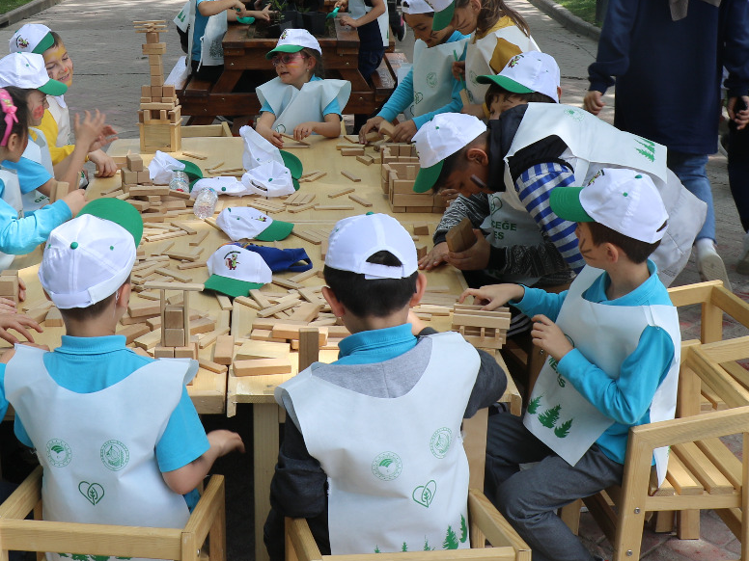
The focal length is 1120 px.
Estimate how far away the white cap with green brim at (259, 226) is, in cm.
450.4
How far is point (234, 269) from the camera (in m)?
4.027
